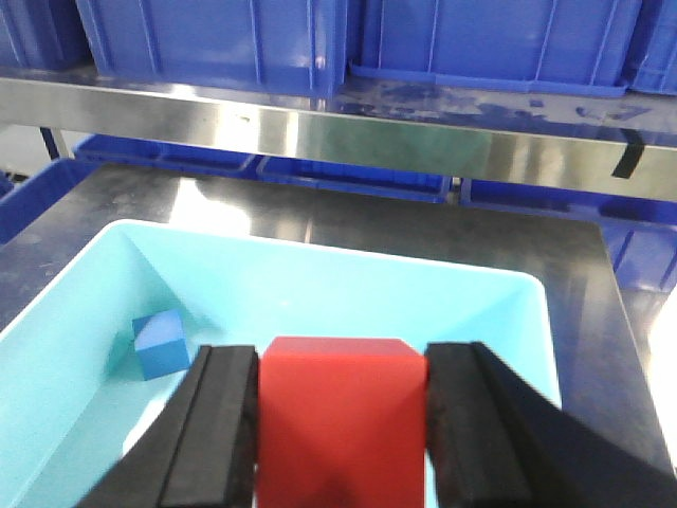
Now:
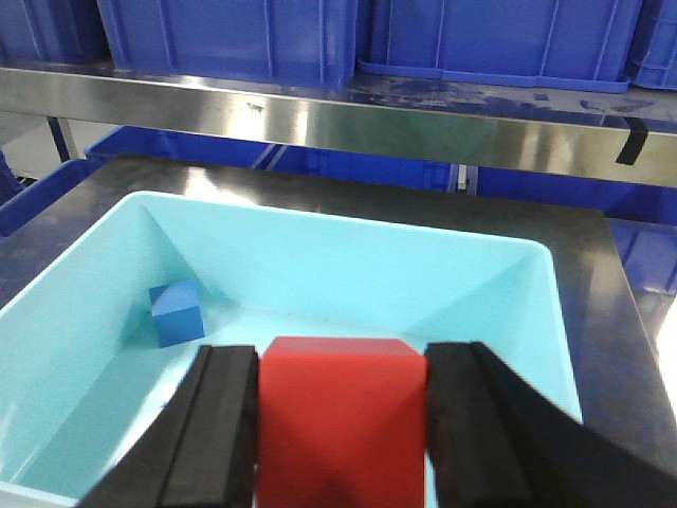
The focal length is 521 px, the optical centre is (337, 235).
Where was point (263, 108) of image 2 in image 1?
[252, 119]
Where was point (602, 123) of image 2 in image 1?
[598, 135]
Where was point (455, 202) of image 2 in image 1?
[448, 214]
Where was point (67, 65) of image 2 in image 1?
[48, 72]
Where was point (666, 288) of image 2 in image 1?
[661, 286]
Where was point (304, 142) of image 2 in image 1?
[294, 154]
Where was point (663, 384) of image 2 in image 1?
[657, 414]
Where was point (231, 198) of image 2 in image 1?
[219, 213]
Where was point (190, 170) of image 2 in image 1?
[178, 181]
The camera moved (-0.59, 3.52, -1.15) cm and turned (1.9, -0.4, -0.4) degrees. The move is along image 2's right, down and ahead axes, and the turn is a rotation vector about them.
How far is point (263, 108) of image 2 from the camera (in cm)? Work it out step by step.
Match in image 1: (252, 119)
Lens distortion: small
With the camera's turn undone = (252, 119) rotated by (-1.9, 0.4, 0.4) degrees = (257, 137)
Shift in y = 137 - 108 = 29 px
Pixels from centre = 137 - 235 = -98 px
Depth = (focal length · move down - pixels from centre · move ahead) / shift = (521 · 3.52 - (-98) · (-1.15)) / 29 = (1833.92 - 112.7) / 29 = 1721.22 / 29 = 59.4 cm
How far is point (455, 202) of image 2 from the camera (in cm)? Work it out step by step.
Match in image 1: (448, 214)
Lens distortion: small
With the camera's turn undone = (448, 214) rotated by (-1.9, 0.4, 0.4) degrees = (452, 232)
Shift in y = 232 - 202 = 30 px
Pixels from centre = 232 - 235 = -3 px
Depth = (focal length · move down - pixels from centre · move ahead) / shift = (521 · 3.52 - (-3) · (-1.15)) / 30 = (1833.92 - 3.45) / 30 = 1830.47 / 30 = 61.0 cm
